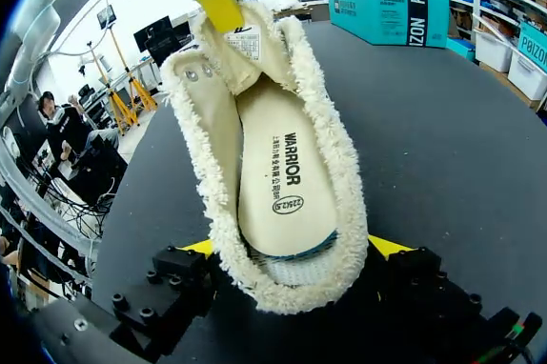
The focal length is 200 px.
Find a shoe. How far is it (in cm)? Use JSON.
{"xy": [272, 150], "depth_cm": 11.8}
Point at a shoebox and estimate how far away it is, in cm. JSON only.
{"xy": [383, 13], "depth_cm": 29.5}
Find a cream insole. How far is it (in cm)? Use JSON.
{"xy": [286, 195], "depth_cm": 9.8}
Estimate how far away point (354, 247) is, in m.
0.068
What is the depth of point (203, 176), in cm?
8.0
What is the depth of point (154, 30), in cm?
161.4
